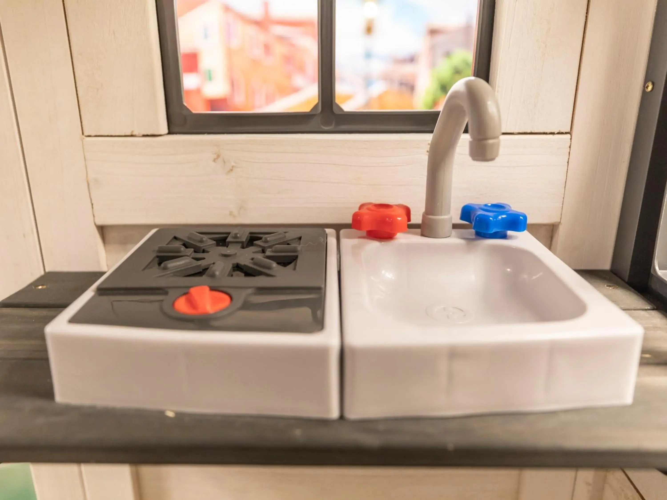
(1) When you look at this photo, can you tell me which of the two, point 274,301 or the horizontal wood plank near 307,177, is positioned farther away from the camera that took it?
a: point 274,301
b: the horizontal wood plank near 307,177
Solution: b
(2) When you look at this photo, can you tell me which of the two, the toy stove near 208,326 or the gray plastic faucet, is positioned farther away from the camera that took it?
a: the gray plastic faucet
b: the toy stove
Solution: a
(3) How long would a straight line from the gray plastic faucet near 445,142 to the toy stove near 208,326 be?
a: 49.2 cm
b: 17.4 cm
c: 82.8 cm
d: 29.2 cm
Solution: d
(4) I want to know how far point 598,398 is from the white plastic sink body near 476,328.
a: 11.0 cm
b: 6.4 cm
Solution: a
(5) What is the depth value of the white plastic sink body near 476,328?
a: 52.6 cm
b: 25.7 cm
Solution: a
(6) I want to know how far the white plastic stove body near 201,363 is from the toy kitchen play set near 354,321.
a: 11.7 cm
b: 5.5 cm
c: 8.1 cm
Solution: a
